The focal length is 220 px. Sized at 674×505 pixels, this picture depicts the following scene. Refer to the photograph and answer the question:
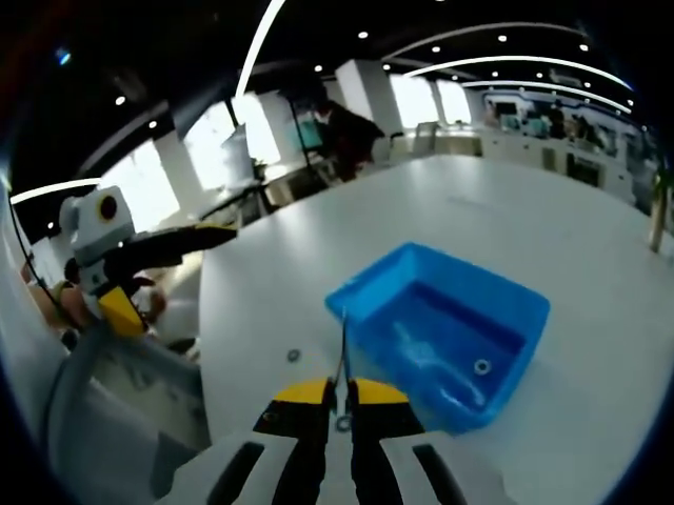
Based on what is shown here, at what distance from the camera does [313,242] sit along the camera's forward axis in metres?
0.442

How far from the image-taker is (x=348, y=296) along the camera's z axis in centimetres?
21.2

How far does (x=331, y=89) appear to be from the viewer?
132.74 inches

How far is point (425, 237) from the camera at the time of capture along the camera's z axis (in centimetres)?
34.8

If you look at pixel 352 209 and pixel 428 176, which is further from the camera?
pixel 428 176

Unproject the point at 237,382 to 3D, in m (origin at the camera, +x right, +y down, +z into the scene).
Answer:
(-0.112, 0.124, 0.205)

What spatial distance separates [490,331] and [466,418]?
0.105 metres

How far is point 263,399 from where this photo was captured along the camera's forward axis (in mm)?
183

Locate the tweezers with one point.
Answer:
(344, 357)

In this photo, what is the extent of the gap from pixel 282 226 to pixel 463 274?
48.9 cm

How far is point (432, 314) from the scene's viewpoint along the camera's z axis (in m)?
0.217

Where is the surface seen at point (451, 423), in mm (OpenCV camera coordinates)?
(81, 112, 120)

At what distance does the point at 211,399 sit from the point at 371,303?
21.2cm

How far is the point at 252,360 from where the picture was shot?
0.229 m

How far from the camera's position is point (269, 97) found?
3098 mm

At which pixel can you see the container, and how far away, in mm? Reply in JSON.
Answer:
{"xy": [442, 321], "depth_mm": 205}

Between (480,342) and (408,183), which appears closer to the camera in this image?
(480,342)

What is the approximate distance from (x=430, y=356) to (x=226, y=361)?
229 millimetres
